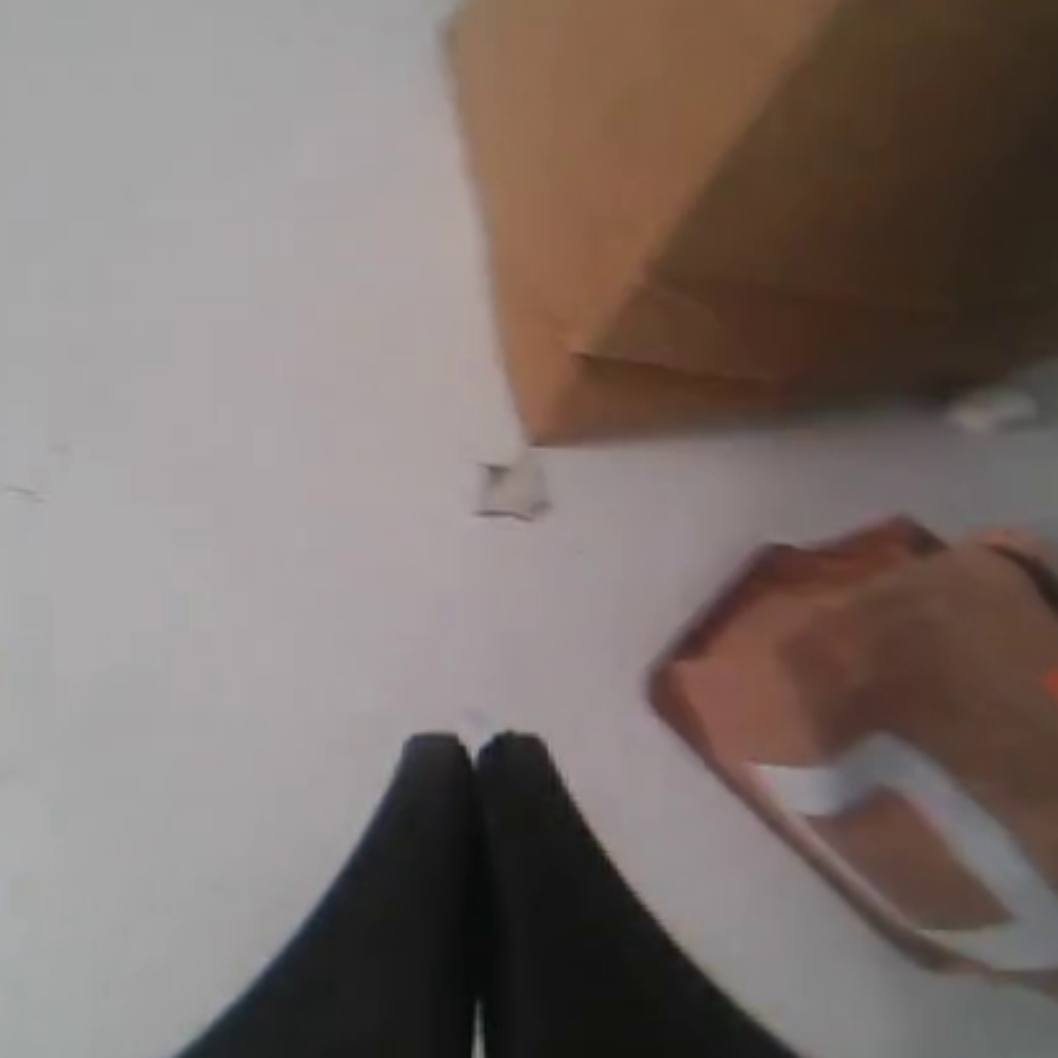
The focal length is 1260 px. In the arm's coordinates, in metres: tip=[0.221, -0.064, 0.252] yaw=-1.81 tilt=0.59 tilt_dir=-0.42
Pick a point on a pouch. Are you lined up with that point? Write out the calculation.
Pouch: pixel (984, 764)
Going straight down, the gripper lands at: (359, 793)
Error right in the image ≈ 0.109 m
Error up in the image ≈ 0.007 m
Image right, in the arm's axes = (cos(yaw), sin(yaw)) = (cos(-1.81), sin(-1.81)) = (-0.237, -0.972)
Image up, in the arm's axes = (-sin(yaw), cos(yaw)) = (0.972, -0.237)
Move = error right × image right + error up × image up = 0.109 × (-0.237, -0.972) + 0.007 × (0.972, -0.237) = (-0.019, -0.108) m
New position = tip + move = (0.221, -0.064) + (-0.019, -0.108) = (0.202, -0.172) m
Length of the move = √((-0.019)² + (-0.108)²) = 0.110 m
Lined up (within 0.02 m)? 0.110 ≥ 0.02, so no
